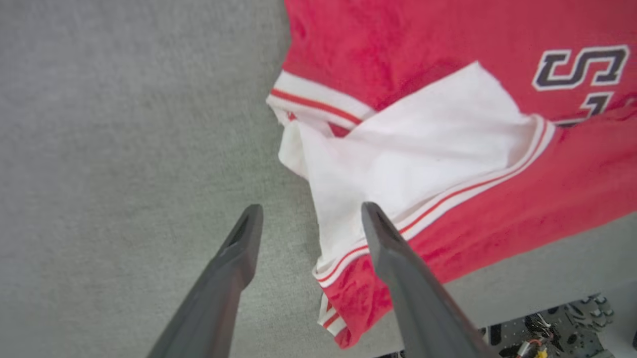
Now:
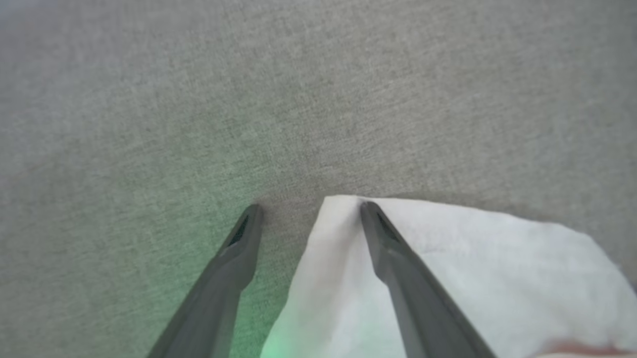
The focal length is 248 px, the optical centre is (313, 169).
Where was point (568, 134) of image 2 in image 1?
out of view
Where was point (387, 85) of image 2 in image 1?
out of view
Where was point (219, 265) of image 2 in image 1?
on the gripper
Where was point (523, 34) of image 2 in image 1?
out of view
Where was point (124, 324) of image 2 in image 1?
out of view
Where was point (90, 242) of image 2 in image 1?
out of view
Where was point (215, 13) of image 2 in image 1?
out of view
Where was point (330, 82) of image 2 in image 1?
out of view
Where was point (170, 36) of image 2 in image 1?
out of view
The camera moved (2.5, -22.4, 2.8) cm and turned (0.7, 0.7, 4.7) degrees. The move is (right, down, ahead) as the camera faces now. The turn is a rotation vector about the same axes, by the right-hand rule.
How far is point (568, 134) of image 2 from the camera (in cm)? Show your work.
In image 1: out of view, so can't triangulate
Depth by eye: about 10.5 cm
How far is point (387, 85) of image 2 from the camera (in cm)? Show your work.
In image 1: out of view, so can't triangulate
Depth by eye: about 10.2 cm
